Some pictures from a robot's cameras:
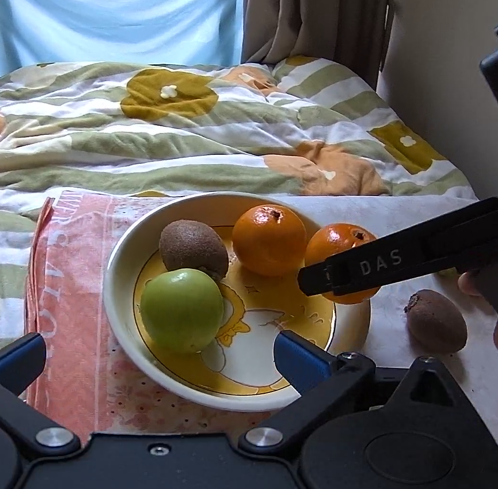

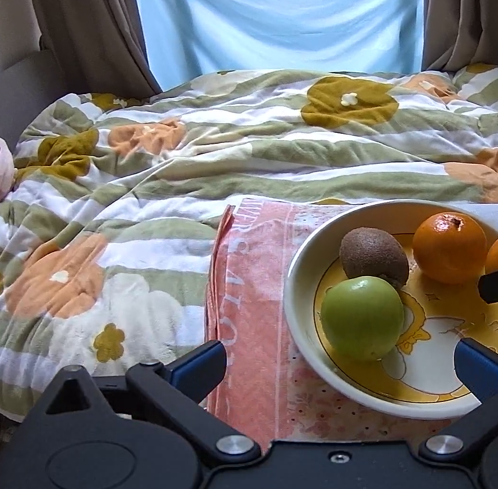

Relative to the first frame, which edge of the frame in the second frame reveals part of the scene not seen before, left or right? Left.
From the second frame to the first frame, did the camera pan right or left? Right.
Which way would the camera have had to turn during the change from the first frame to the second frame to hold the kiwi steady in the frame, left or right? Right.
